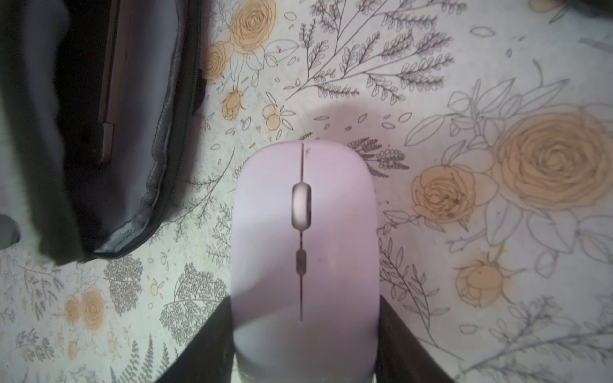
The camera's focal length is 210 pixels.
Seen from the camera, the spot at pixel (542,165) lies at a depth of 9.2 cm.
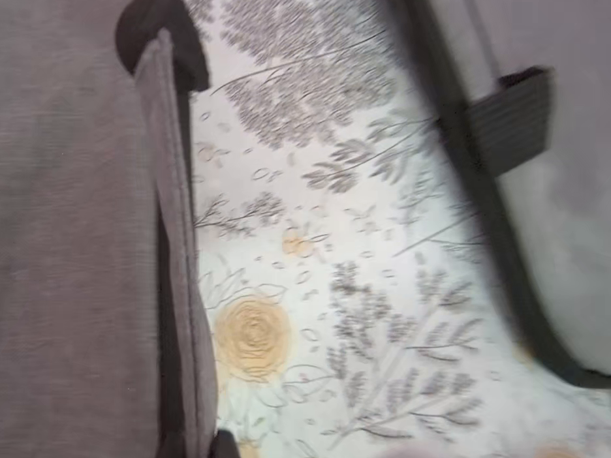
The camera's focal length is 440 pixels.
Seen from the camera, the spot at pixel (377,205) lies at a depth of 26.5 cm.
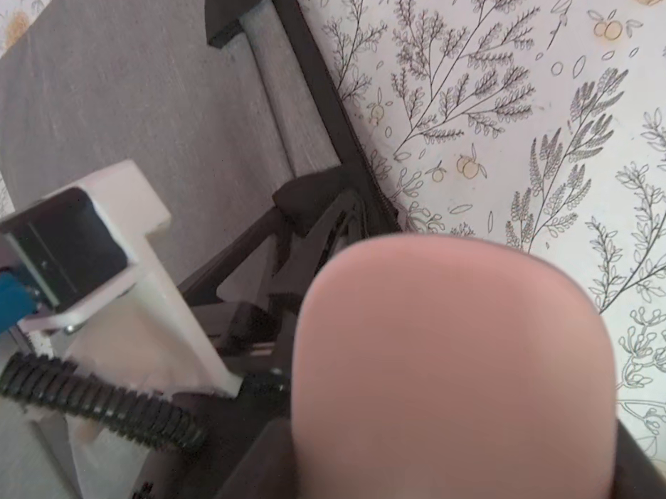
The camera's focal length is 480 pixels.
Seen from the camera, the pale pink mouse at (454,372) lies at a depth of 7.7 cm.
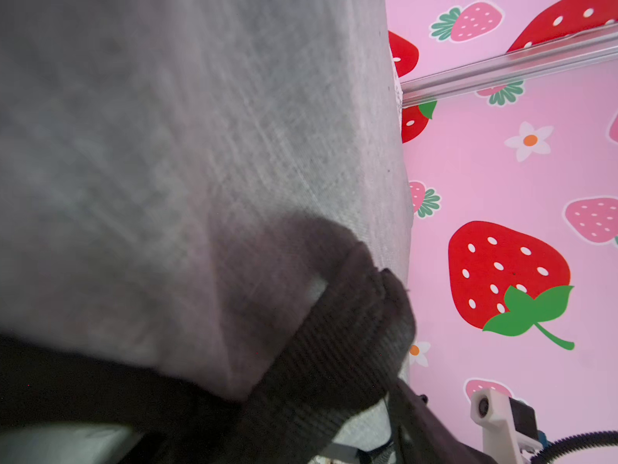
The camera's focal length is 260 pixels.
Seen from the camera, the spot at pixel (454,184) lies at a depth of 50.5 cm.
